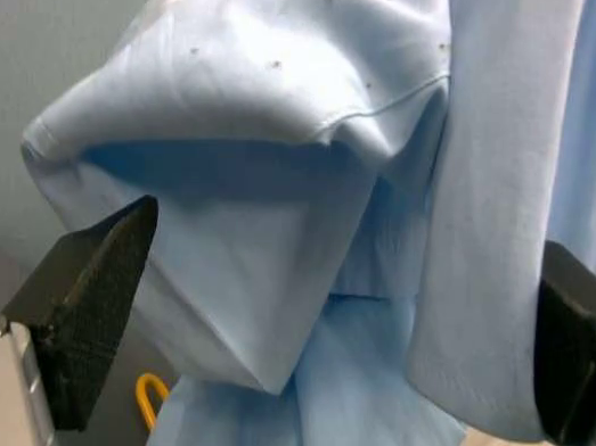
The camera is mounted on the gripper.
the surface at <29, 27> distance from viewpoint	382 millimeters.
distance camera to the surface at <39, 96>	406 millimeters.
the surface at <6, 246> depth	440 millimeters.
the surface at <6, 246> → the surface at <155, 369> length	224 millimeters.
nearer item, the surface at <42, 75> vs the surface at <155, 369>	The surface at <42, 75>.
